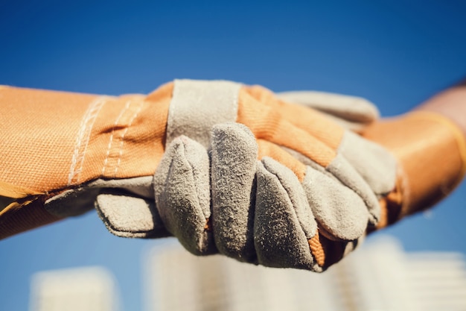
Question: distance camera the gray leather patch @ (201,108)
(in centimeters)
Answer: About 31.3 centimeters

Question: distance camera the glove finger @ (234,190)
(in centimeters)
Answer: About 27.8 centimeters

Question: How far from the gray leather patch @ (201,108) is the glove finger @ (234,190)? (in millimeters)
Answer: About 65 millimeters

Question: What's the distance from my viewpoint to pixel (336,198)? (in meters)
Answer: About 0.296 meters

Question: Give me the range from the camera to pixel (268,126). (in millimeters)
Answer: About 312 millimeters

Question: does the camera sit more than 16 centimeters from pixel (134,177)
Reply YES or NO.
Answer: YES

